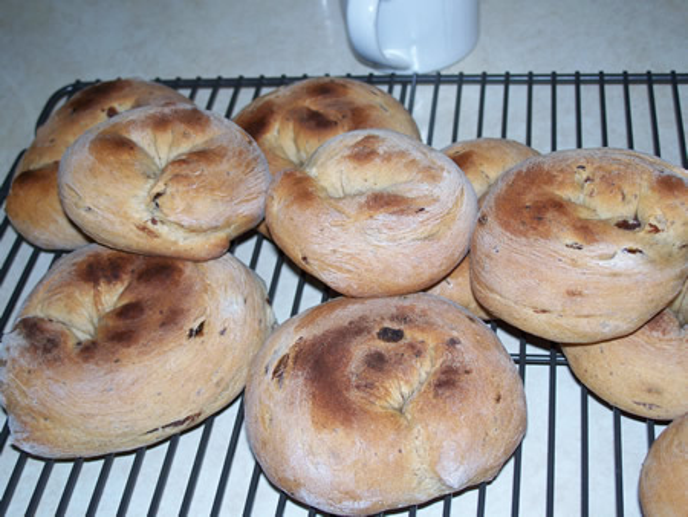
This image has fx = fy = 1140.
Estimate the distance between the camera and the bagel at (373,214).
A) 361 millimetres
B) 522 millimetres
B) 522 millimetres
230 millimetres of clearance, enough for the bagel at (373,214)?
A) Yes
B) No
A) Yes
